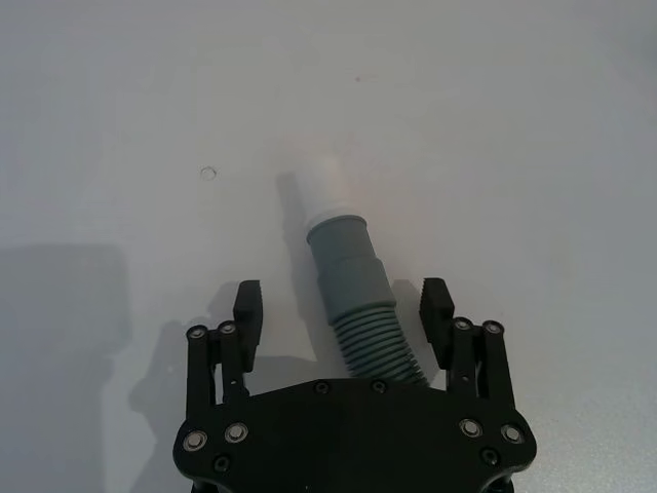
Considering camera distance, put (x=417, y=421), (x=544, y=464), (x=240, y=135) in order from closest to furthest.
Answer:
(x=417, y=421), (x=544, y=464), (x=240, y=135)

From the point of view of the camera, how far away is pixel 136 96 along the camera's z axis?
21.8cm

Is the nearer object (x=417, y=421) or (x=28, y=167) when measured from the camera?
(x=417, y=421)

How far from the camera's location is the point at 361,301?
0.154 m

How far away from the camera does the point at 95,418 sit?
0.158 metres

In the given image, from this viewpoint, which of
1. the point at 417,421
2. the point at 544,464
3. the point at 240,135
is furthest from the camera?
the point at 240,135

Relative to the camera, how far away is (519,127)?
0.700 ft

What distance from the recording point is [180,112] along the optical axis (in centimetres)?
21.1

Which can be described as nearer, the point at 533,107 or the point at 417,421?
the point at 417,421

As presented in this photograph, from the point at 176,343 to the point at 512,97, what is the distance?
0.213 metres

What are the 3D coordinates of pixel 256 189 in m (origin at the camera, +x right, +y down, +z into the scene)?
(-0.035, -0.028, 0.196)

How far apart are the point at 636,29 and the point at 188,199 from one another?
0.290 meters

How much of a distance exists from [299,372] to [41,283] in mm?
120

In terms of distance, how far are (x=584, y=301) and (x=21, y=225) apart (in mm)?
266

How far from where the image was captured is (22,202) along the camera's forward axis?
0.627 feet

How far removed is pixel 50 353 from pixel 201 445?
9.9 cm

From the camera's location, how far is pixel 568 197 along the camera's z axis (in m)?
0.204

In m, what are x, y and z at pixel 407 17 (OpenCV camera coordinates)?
(0.046, -0.134, 0.233)

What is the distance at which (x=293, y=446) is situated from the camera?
4.20 inches

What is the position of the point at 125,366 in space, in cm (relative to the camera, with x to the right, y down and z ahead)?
(-8.3, 4.9, 16.6)

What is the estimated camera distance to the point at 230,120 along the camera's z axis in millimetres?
208

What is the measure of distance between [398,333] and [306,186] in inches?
2.98

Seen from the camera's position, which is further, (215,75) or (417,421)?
(215,75)
